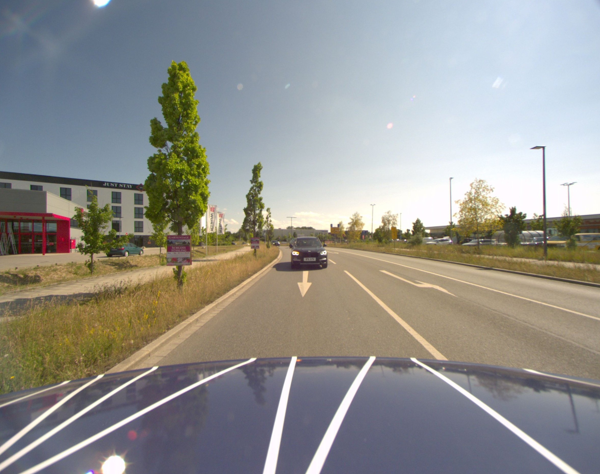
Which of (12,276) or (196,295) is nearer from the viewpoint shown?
(196,295)

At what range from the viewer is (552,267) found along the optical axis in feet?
36.6

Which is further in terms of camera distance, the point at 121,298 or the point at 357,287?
the point at 357,287

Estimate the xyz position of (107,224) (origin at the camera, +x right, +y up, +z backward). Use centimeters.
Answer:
(-1172, 72, -1376)

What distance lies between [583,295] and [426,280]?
3891 mm

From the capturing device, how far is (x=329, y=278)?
30.9 feet

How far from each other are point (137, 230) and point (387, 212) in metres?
53.9

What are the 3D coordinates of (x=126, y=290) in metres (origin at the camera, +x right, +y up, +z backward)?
(-4.76, -1.48, -6.21)

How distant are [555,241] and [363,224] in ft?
109

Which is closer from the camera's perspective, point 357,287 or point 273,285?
point 357,287

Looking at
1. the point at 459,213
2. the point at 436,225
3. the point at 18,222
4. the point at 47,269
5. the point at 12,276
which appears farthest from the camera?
the point at 436,225

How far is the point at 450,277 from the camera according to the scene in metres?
9.82

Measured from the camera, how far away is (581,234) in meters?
23.1

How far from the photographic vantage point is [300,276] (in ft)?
33.5

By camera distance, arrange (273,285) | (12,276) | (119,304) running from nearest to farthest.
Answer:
(119,304) → (273,285) → (12,276)

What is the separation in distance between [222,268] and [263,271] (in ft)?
6.25

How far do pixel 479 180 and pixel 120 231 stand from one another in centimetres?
6362

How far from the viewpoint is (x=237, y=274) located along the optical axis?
29.6 ft

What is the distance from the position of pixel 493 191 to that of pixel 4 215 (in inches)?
1839

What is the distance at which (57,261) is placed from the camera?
61.5 feet

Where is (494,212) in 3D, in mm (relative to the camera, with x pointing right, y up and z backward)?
(18038, 2288, -22056)

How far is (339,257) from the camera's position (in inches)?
749

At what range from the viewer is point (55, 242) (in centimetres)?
2680
